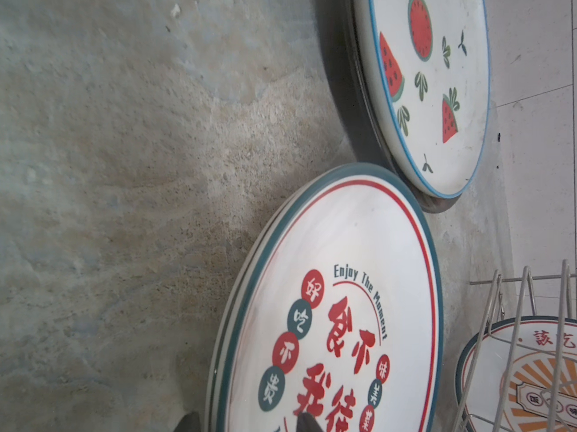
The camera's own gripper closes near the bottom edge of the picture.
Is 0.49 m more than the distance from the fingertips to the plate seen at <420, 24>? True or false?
True
